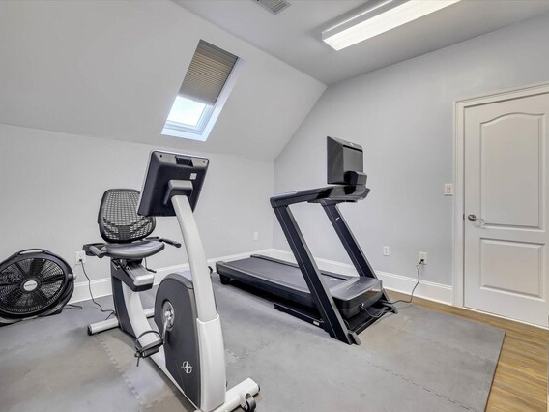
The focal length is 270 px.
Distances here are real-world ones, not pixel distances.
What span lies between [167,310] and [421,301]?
2.48 metres

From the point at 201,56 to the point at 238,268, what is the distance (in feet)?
7.73

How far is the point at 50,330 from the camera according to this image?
2.15 m

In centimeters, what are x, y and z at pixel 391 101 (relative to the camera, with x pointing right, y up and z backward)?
(135, 120, -307)

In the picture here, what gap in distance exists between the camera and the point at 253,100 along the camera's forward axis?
3.42 m

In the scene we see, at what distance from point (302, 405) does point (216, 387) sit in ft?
1.50

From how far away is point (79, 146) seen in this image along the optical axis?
2767 millimetres

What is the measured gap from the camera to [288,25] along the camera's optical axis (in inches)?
97.0

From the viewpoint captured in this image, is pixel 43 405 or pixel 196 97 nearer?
pixel 43 405

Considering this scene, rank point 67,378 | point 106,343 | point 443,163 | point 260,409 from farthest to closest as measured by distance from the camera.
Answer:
1. point 443,163
2. point 106,343
3. point 67,378
4. point 260,409

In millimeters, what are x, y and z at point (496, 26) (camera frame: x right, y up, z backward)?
(1967, 1587, -2352)

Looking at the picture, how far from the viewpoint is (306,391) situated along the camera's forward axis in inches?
58.0

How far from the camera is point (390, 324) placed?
2231 millimetres

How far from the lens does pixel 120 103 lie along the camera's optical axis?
9.04 feet

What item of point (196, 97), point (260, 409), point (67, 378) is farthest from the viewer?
point (196, 97)

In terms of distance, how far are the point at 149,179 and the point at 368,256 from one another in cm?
273

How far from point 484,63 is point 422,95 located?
551mm

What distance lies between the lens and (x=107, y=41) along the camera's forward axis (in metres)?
2.31

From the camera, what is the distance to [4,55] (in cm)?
212

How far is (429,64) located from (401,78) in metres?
0.29

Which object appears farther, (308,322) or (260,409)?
(308,322)

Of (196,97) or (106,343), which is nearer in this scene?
(106,343)

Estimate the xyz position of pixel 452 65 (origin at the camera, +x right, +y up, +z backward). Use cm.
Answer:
(178, 140, -266)
